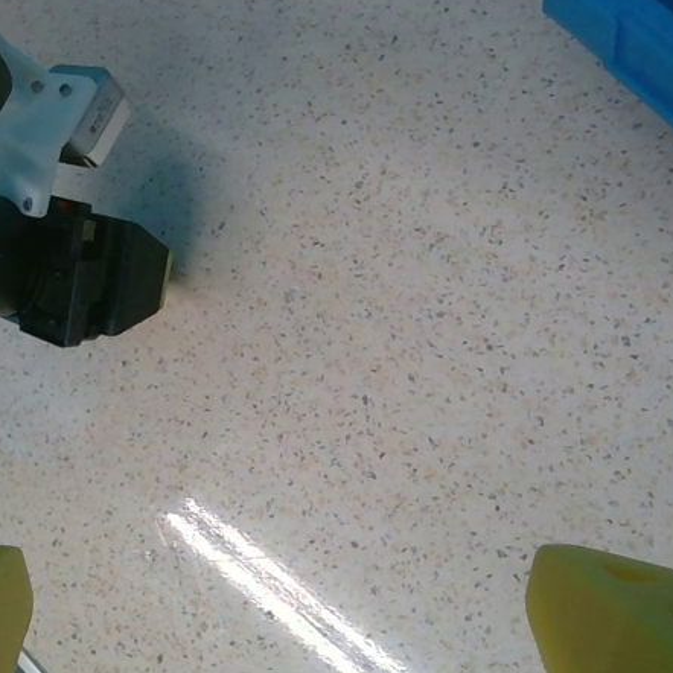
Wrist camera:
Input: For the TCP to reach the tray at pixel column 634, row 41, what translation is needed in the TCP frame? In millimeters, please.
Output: Move the gripper 144 mm to the right, 80 mm up and 199 mm forward.
